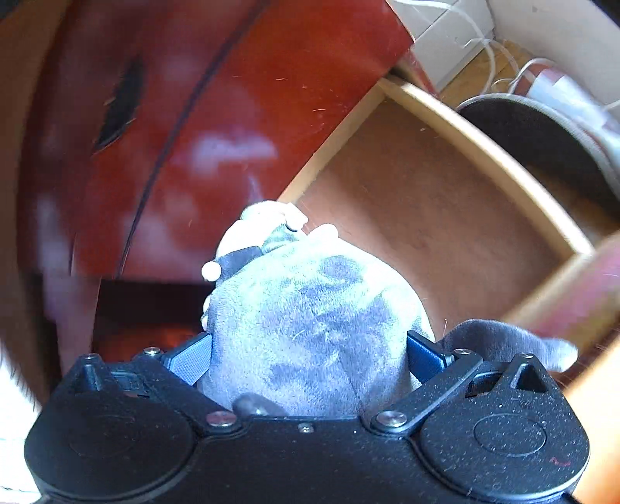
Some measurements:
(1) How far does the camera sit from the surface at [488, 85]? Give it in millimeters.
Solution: I'd estimate 543 mm.
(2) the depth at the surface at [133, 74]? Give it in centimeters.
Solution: Approximately 13.2 cm.
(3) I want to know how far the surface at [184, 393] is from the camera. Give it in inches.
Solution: I'd say 2.6 in.
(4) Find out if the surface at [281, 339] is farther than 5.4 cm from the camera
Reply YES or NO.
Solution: YES
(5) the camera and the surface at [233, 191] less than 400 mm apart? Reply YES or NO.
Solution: YES
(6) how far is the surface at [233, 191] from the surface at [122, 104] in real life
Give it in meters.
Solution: It comes to 0.134 m.
